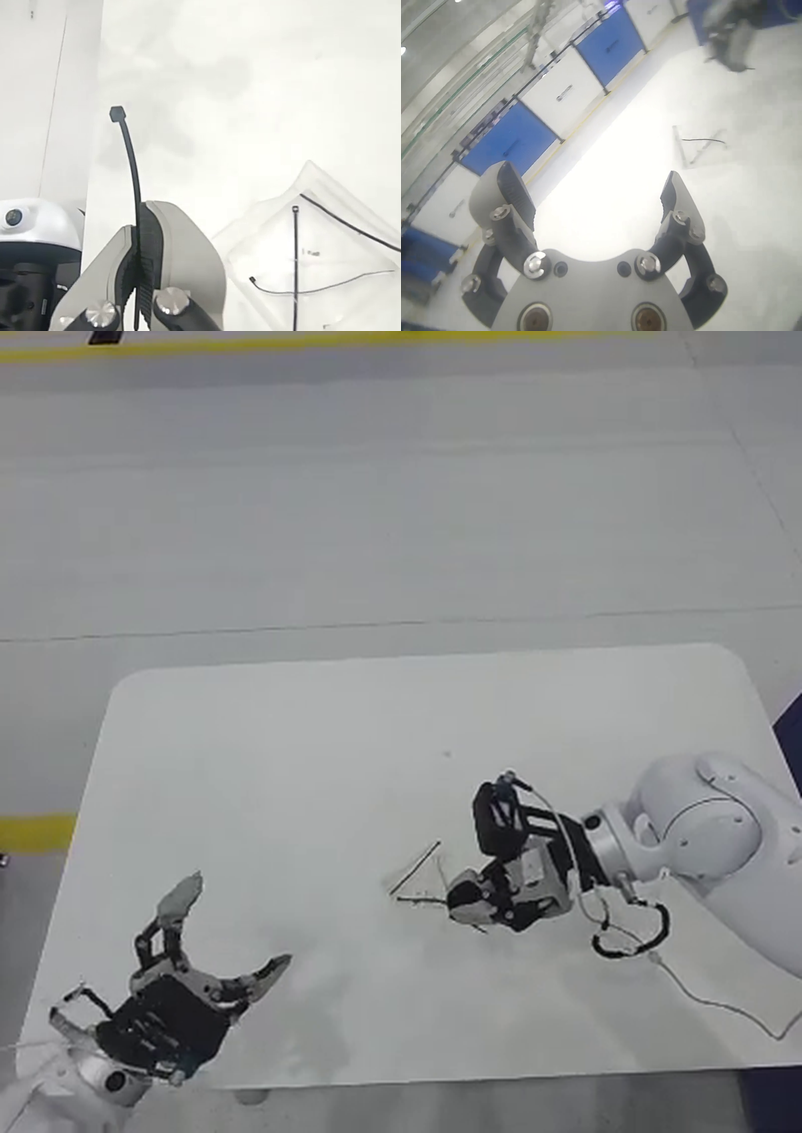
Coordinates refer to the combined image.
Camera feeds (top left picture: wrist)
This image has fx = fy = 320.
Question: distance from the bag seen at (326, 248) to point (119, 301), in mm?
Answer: 194 millimeters.

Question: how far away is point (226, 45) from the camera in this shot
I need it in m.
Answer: 0.369 meters.

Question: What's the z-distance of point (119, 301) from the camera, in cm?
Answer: 9.1 centimeters.

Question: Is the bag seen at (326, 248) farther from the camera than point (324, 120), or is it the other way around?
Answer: Point (324, 120).

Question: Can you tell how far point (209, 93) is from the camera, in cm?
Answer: 34.5 centimeters.

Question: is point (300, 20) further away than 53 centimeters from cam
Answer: No.

